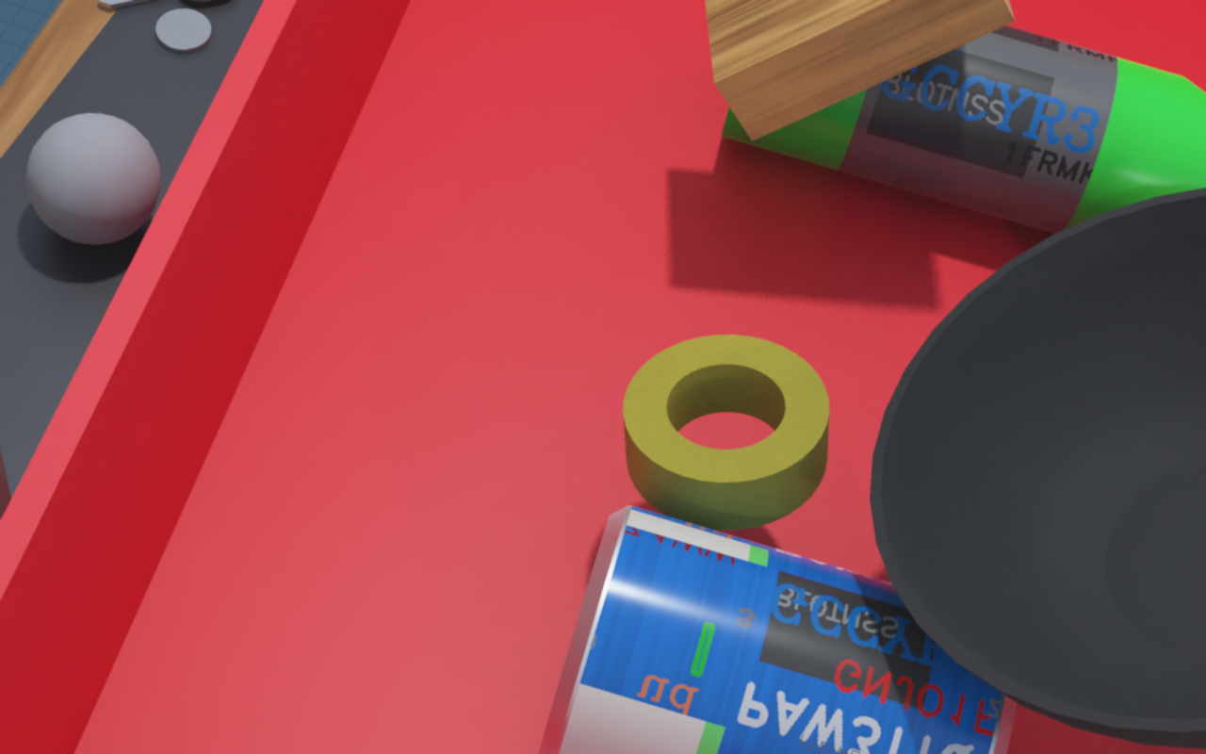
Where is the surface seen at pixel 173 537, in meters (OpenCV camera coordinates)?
(-0.121, 0.045, 0.572)

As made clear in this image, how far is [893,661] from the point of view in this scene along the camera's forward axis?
0.497 m

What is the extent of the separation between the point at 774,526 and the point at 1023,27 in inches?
9.32

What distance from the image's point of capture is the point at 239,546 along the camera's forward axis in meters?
0.573

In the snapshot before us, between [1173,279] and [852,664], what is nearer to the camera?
[852,664]

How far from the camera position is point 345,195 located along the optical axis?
0.647 metres

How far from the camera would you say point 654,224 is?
0.657 meters

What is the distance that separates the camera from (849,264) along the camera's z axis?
659 millimetres

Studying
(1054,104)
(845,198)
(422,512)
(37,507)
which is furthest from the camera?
(845,198)

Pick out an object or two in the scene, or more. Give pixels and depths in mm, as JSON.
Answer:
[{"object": "coin", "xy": [183, 30], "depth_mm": 677}]

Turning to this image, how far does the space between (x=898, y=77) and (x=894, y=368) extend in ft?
0.299

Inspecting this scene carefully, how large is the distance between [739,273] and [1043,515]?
0.493 ft

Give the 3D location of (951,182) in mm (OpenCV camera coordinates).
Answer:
(111, -62, 647)

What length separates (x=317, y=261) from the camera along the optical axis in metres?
0.631

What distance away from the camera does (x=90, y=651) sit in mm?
519

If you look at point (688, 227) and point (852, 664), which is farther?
point (688, 227)

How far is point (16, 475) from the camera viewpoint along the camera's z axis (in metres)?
0.579

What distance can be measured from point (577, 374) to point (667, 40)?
0.477 ft
